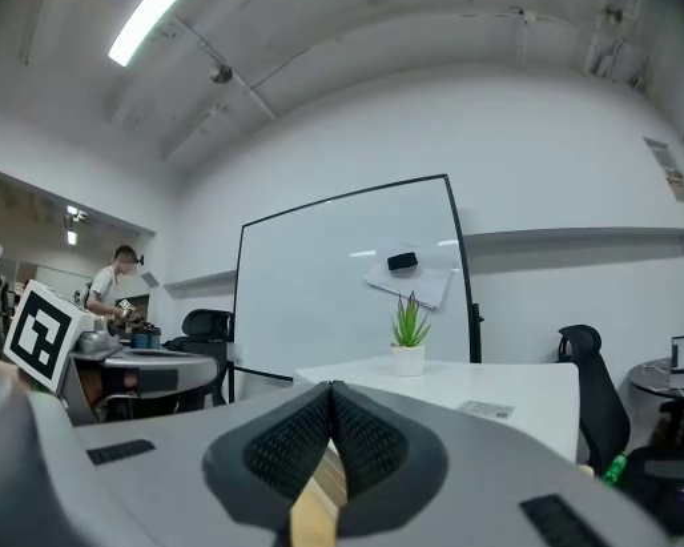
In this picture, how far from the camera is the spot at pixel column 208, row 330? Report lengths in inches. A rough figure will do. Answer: ~40 in
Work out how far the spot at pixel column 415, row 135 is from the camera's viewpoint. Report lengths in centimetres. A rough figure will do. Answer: ~108 cm
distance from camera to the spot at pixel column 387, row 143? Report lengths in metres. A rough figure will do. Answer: ~1.14 m
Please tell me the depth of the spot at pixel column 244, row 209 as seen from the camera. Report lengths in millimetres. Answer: ~1511 mm
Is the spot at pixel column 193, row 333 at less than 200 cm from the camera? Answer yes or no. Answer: yes
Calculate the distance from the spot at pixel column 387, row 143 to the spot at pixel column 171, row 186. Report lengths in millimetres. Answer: ~2736 mm
